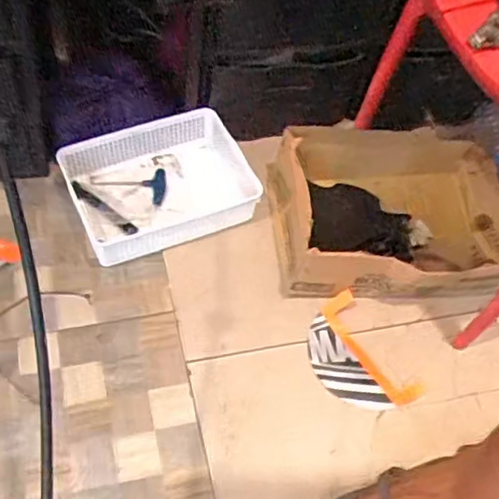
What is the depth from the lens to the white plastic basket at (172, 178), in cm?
115.9
